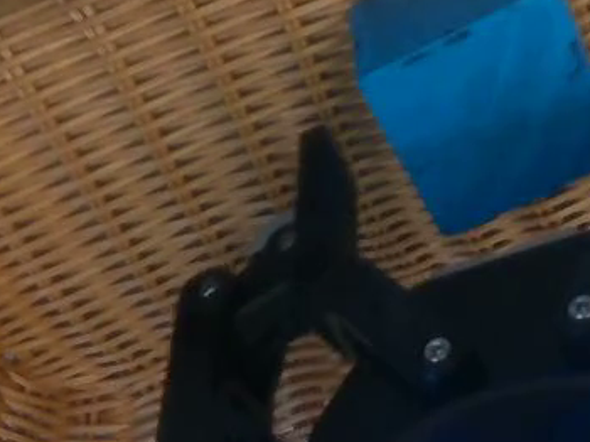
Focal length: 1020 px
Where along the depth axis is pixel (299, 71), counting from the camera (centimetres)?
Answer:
About 29.5cm from the camera.
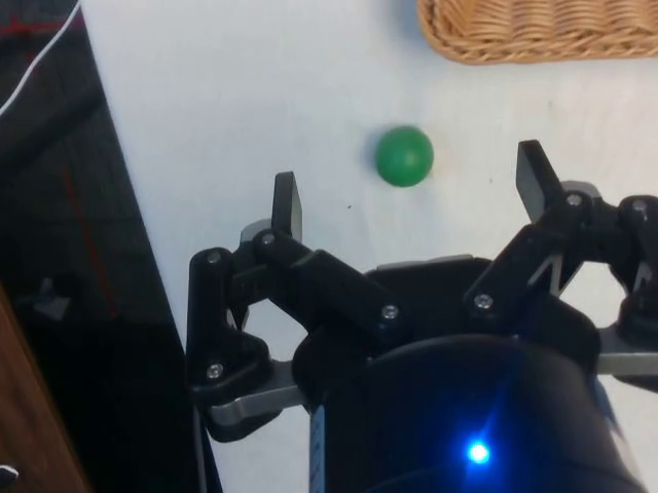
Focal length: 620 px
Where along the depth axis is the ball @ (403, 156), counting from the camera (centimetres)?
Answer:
About 43.6cm from the camera.
